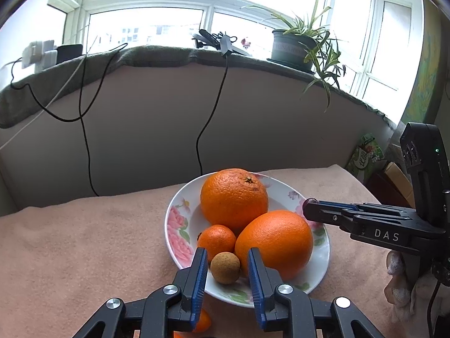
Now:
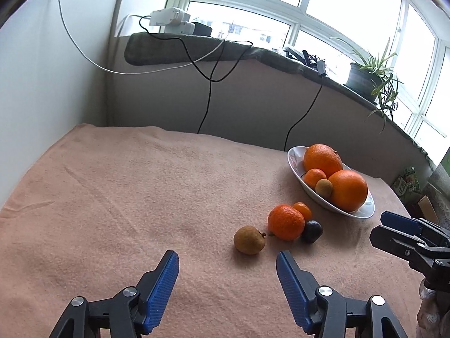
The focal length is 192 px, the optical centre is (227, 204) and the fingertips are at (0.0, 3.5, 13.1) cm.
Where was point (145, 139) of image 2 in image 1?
[17, 234]
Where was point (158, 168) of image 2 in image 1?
[28, 281]
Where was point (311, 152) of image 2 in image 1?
[205, 194]
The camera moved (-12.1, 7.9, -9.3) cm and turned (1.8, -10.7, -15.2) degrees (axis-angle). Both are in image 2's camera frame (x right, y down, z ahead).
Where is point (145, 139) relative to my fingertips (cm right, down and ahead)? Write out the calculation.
In image 1: (17, 234)
Lens distortion: too large to triangulate
Depth ≈ 27.7 cm
Right of the camera ≈ -13.4 cm
Down from the camera ≈ -10.5 cm
Offset = (right, down, depth) - fingertips = (-13.4, -10.5, 27.7) - (0.0, 3.5, 13.1) = (-13.4, -14.0, 14.6) cm
Would the fingertips close on that exact spot? no
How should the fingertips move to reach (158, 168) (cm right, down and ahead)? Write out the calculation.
In image 1: (28, 281)
Lens distortion: too large to triangulate
Depth ≈ 23.7 cm
Right of the camera ≈ -9.1 cm
Down from the camera ≈ -4.7 cm
Offset = (right, down, depth) - fingertips = (-9.1, -4.7, 23.7) - (0.0, 3.5, 13.1) = (-9.1, -8.2, 10.6) cm
Would the fingertips close on that exact spot? no
